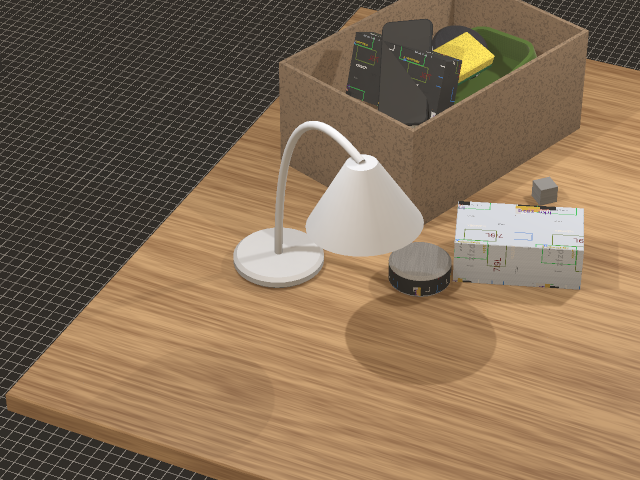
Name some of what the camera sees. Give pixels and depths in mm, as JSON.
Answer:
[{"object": "can", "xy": [420, 269], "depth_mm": 2575}, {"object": "box", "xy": [519, 245], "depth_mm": 2564}]

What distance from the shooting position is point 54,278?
150.54 inches

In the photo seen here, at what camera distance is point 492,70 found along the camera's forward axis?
2897mm

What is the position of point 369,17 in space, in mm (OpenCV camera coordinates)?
(73, -330, 2849)

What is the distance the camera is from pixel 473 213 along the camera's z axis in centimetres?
262.4

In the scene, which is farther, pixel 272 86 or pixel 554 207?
pixel 272 86

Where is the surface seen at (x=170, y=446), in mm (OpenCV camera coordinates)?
(-182, 252, 2347)

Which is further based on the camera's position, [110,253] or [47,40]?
[47,40]

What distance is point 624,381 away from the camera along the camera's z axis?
8.011ft

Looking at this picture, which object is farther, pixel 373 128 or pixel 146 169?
pixel 146 169

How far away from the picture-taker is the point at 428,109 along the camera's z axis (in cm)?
269.3

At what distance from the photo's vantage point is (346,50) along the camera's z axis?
2839 millimetres

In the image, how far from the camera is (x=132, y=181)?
13.440 ft

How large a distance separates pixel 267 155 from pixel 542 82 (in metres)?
0.42

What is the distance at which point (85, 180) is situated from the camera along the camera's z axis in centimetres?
410.0

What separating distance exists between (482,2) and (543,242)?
525 mm

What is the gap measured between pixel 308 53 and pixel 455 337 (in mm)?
514

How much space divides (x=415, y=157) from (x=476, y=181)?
0.560 feet
